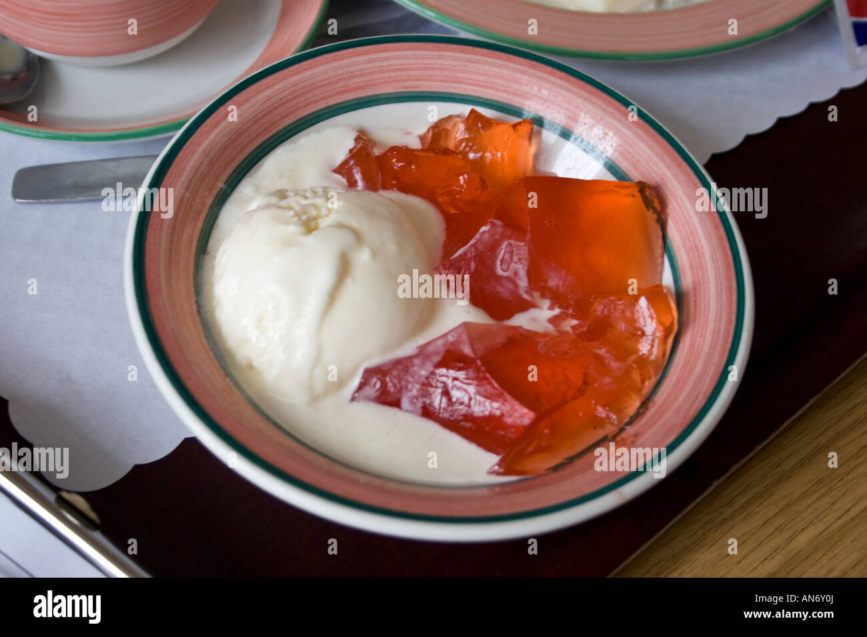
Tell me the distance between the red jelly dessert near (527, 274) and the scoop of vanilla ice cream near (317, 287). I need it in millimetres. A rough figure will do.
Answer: 59
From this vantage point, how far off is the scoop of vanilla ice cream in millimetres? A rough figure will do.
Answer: 275
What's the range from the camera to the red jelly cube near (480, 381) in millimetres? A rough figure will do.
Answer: 270
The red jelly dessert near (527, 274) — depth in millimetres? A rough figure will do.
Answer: 292
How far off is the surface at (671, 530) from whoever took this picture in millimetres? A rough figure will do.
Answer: 285
